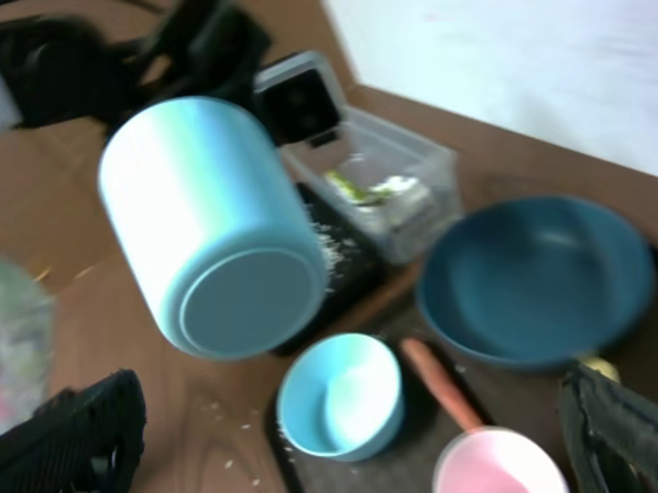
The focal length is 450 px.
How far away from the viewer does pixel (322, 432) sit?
43.6 centimeters
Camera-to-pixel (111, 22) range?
81.5 centimeters
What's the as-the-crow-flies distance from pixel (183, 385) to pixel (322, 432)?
22.6 centimeters
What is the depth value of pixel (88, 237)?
95.9 centimeters
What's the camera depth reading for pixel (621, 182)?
49.3 centimeters
